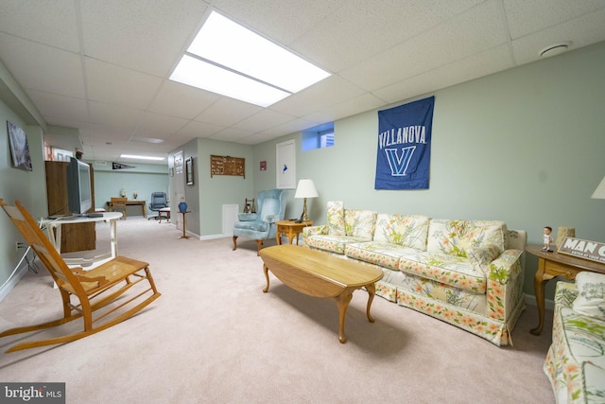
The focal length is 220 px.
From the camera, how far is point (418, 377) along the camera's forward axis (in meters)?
1.25

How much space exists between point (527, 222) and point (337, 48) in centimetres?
229

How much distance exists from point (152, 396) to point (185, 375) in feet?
0.54

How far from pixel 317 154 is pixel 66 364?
3611 mm

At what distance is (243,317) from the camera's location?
1827 millimetres

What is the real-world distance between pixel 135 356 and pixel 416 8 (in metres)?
2.78

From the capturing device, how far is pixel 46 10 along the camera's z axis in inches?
55.1

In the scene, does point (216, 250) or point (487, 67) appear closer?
point (487, 67)

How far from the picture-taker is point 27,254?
9.64ft

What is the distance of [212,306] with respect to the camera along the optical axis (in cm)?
200

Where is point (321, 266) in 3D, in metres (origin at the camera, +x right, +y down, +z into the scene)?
(0.16, 0.53, 1.84)

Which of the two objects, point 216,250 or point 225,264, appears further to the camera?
point 216,250

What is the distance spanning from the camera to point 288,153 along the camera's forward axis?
4.55 meters

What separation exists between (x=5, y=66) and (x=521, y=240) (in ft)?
15.6

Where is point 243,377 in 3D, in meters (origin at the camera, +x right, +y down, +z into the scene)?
(-0.33, 0.97, 1.25)

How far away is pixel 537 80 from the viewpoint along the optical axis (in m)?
1.97

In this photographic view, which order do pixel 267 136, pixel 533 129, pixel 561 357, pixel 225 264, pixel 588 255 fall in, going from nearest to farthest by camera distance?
pixel 561 357
pixel 588 255
pixel 533 129
pixel 225 264
pixel 267 136

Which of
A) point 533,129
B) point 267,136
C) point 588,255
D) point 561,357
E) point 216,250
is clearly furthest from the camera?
point 267,136

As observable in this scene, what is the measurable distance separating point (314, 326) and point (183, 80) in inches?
104

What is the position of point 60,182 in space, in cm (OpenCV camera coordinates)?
(-367, -30, 340)

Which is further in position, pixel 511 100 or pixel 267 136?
pixel 267 136

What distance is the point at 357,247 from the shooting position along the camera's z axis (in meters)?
2.46

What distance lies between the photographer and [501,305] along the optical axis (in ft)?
4.95
